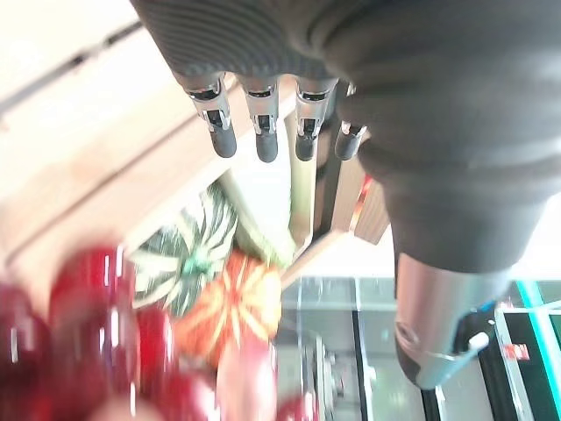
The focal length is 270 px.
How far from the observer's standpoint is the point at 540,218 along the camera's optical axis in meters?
0.05

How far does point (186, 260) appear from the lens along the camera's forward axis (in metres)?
0.32

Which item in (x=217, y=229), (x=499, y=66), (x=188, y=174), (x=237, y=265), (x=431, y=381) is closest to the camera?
(x=499, y=66)

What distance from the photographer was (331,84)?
0.328ft

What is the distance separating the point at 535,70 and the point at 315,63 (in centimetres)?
4.9

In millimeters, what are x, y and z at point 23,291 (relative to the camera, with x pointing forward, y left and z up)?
(97, 93, -23)

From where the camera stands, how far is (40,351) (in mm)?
85

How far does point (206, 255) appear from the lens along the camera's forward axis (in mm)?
350

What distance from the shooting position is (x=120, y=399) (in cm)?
8.4

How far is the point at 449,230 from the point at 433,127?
20 mm

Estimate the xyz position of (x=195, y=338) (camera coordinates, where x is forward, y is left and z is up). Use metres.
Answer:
(0.443, 0.145, -0.178)

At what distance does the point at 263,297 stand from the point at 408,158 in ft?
1.56

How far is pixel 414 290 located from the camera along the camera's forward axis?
0.215 feet

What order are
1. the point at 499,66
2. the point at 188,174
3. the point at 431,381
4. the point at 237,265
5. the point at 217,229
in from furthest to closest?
the point at 237,265, the point at 217,229, the point at 188,174, the point at 431,381, the point at 499,66

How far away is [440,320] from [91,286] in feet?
0.33

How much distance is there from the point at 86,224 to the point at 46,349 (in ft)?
0.59

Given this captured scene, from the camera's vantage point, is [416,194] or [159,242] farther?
[159,242]

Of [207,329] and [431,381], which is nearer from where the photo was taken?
[431,381]

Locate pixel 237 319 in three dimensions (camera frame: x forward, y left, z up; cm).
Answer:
(46.4, 8.2, -15.6)

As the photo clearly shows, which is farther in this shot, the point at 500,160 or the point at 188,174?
the point at 188,174

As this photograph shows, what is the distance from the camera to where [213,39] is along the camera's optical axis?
2.57 inches

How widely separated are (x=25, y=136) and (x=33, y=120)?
1.6 cm

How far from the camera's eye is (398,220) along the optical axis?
0.06m
